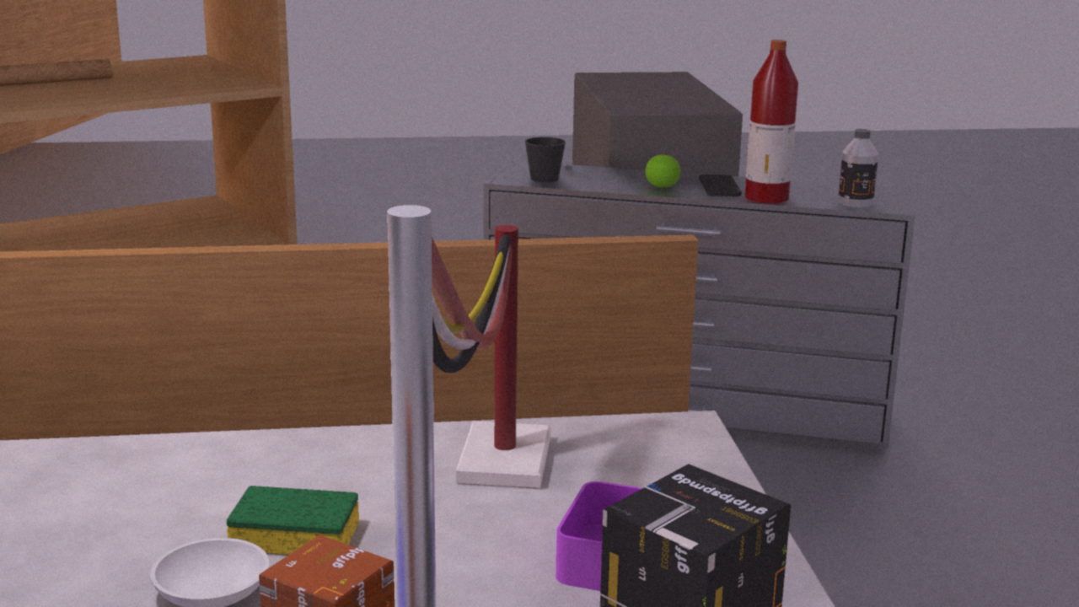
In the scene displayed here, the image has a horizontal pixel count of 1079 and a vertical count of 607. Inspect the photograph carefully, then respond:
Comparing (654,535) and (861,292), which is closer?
(654,535)

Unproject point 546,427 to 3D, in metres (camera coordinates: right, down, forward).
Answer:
(0.006, 0.110, 1.177)

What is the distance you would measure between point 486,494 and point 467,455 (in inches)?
1.83

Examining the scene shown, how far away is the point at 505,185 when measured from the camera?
271.9 cm

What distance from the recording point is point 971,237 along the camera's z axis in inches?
162.70

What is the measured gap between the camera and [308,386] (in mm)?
1341

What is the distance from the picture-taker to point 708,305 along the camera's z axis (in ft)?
8.838

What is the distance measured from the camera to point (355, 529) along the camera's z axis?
102.9 cm

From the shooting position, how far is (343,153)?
5045 mm

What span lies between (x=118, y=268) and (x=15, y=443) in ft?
0.652

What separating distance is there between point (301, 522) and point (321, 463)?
0.152 meters

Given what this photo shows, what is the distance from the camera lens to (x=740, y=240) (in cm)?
263.4

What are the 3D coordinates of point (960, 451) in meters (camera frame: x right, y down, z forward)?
(0.859, 0.302, 2.713)

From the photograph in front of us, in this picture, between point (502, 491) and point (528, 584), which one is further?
point (502, 491)

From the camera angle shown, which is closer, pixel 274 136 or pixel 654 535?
pixel 654 535

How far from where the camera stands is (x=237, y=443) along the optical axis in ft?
3.847

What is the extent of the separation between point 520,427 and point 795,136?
14.641 ft
